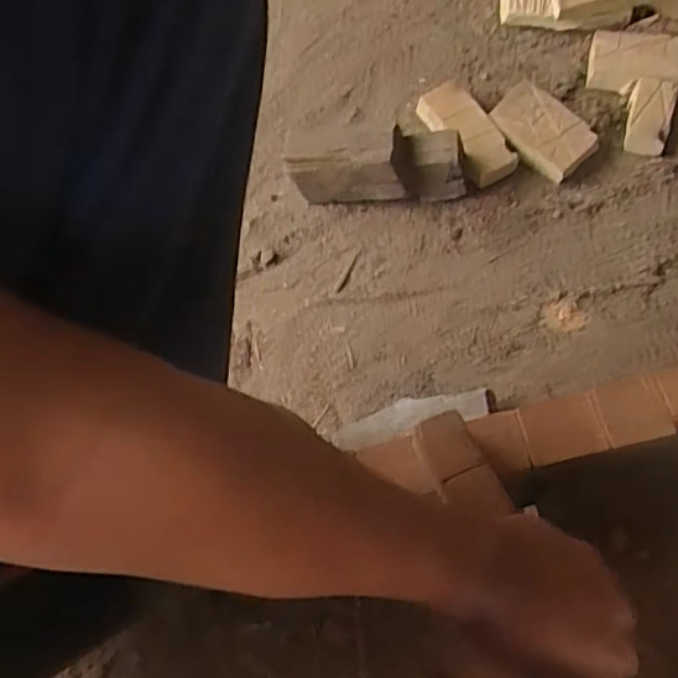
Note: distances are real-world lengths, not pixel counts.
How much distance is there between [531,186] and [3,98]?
0.492 m

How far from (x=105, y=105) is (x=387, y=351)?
1.238ft

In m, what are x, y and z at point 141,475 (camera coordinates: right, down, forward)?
(-0.056, 0.039, 0.202)

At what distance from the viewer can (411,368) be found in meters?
0.579

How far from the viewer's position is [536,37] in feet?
2.308

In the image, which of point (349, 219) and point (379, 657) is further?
point (349, 219)

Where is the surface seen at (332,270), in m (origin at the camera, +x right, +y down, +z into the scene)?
(-0.006, -0.059, 0.620)

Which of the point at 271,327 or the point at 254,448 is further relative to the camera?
the point at 271,327

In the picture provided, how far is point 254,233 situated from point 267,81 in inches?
6.13

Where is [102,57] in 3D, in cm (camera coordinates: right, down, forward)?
(-7.0, -8.4, 21.3)

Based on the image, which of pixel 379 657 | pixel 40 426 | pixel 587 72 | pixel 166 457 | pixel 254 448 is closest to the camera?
pixel 40 426

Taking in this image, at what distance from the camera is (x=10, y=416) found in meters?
0.170

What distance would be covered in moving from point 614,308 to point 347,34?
380mm

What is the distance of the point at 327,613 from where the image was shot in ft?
1.650

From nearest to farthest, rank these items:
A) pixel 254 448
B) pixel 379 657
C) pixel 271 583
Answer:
pixel 254 448 → pixel 271 583 → pixel 379 657

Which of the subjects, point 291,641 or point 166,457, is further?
point 291,641

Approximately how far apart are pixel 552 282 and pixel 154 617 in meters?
0.403

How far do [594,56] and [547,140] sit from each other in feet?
0.388

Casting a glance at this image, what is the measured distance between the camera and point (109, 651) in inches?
19.62

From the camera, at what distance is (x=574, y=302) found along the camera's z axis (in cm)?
58.9

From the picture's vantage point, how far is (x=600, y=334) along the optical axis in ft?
1.893

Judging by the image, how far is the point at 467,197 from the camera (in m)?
0.635

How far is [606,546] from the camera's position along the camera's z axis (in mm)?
501
